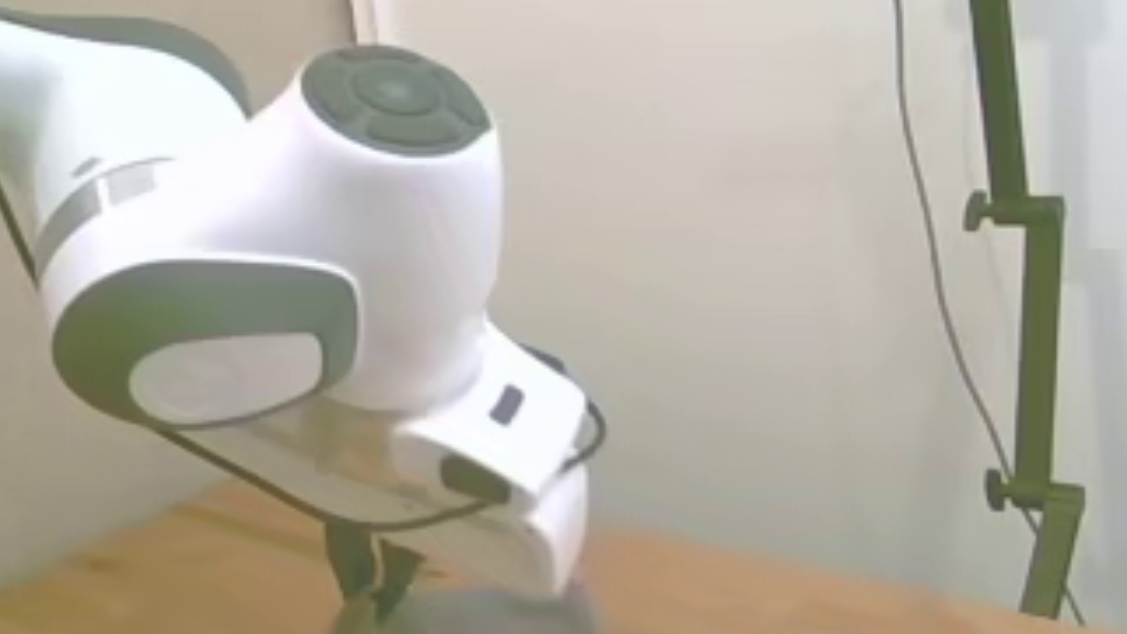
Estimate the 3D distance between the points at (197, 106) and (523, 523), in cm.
22.9
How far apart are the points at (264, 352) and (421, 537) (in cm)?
18.9
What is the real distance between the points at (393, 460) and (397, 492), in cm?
5.7
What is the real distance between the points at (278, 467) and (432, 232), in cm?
20.6
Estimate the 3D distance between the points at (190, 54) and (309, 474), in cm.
20.7
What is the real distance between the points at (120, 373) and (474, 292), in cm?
13.8
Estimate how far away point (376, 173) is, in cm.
48.2
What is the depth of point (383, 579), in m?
0.70
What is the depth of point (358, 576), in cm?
71.0
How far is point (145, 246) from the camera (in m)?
0.48
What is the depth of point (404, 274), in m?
0.51
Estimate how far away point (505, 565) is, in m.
0.64
